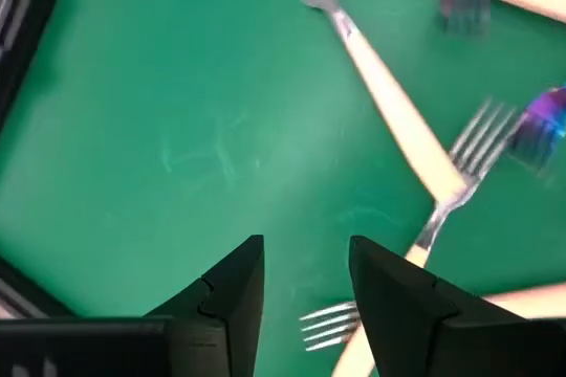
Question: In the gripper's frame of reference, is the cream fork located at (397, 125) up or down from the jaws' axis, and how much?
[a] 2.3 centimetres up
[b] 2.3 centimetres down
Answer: a

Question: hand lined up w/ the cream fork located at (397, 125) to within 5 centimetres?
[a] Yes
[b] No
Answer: b

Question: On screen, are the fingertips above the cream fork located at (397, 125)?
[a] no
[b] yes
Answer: a

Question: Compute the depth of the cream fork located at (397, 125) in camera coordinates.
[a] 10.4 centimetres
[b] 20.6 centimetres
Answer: b

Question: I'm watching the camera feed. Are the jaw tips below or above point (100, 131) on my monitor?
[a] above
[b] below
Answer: b

